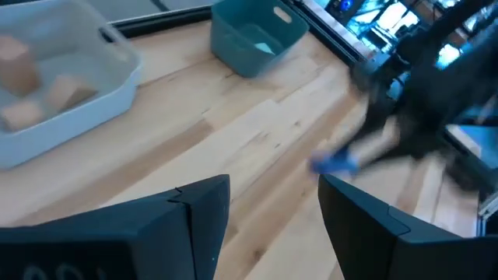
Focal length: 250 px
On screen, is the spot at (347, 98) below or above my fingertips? above
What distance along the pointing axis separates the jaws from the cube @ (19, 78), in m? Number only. 0.203
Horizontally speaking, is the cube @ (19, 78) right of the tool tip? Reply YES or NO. NO
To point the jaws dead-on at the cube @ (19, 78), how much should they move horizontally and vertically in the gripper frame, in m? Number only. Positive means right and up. -0.282, 0.026
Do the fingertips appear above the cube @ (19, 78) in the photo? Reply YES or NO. NO
